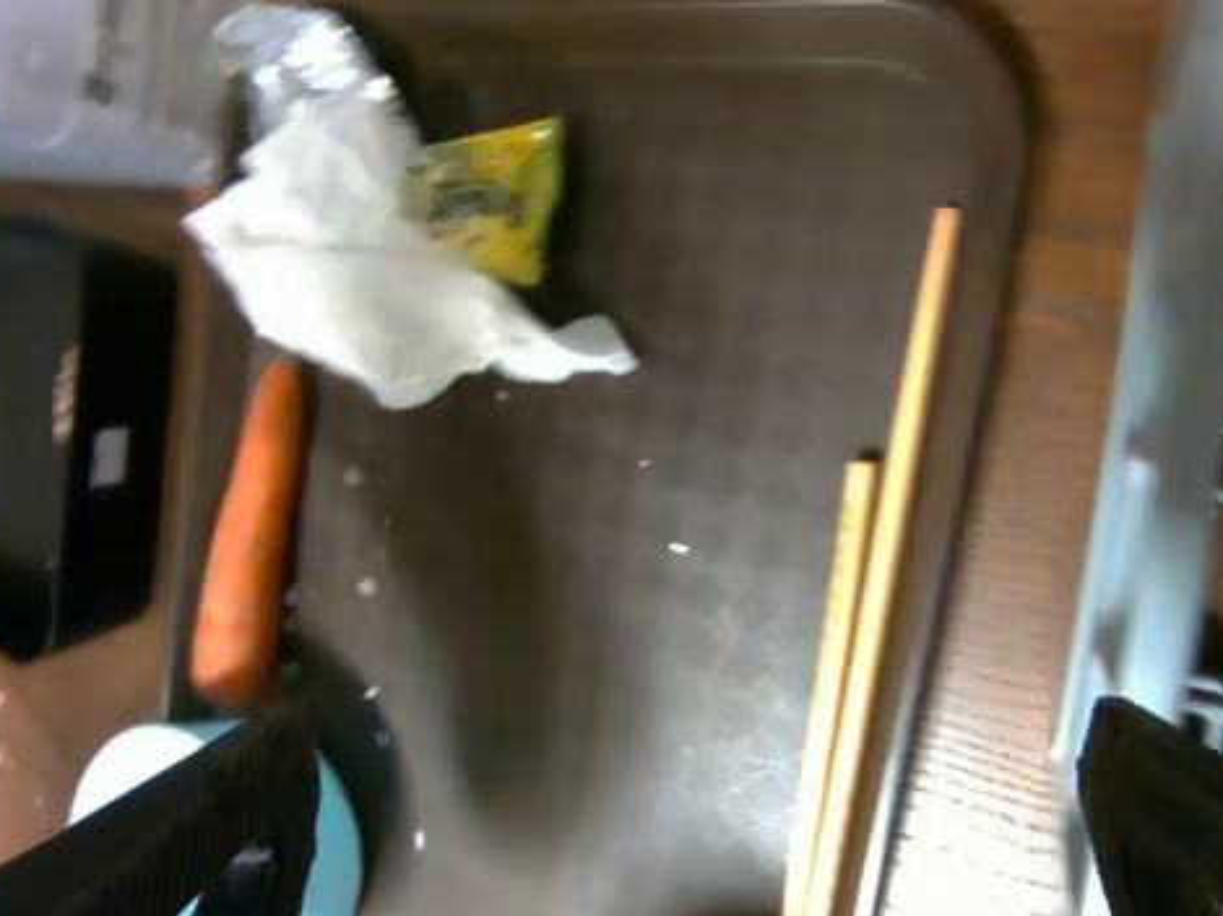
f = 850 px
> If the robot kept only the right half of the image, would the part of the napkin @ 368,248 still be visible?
no
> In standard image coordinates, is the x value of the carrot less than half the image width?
yes
